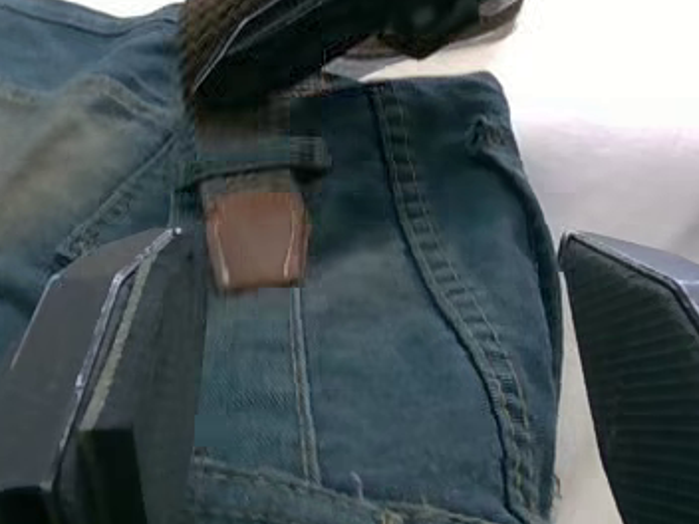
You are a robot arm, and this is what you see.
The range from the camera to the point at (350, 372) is 20.4 cm.
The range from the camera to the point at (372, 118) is 28.5 cm.
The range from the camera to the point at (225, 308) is 22.2 cm.
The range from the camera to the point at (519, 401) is 19.4 cm.
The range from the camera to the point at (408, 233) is 25.4 cm.
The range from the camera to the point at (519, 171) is 26.8 cm.
